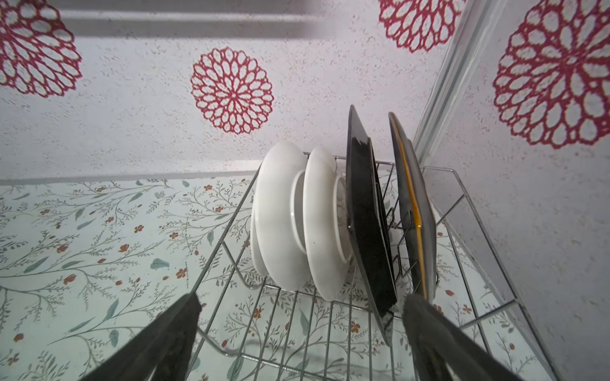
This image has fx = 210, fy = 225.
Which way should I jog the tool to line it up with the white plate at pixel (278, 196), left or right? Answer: Left.
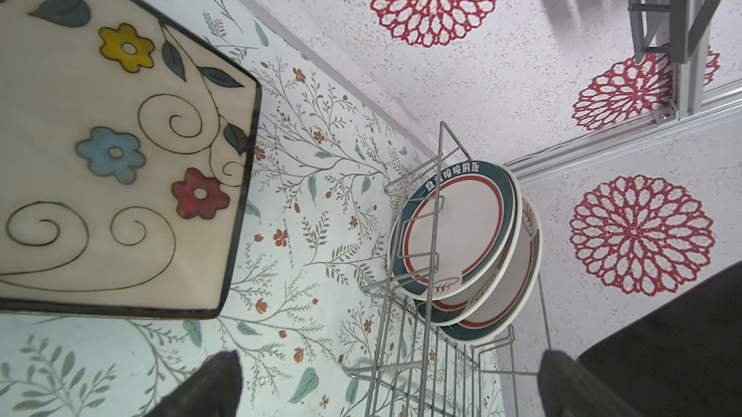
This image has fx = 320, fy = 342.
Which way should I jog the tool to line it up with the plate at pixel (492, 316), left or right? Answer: Right.
